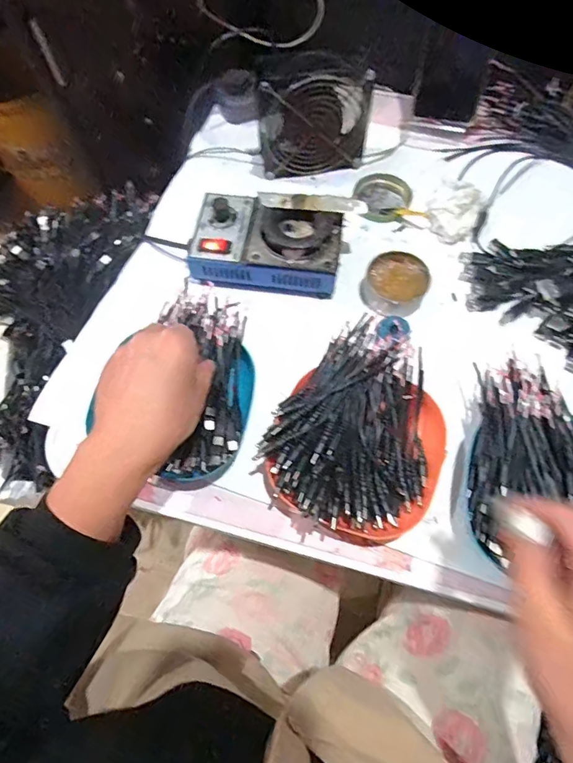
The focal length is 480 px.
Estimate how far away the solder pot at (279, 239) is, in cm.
48.1
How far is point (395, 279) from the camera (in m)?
0.471
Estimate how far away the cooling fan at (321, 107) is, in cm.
51.7
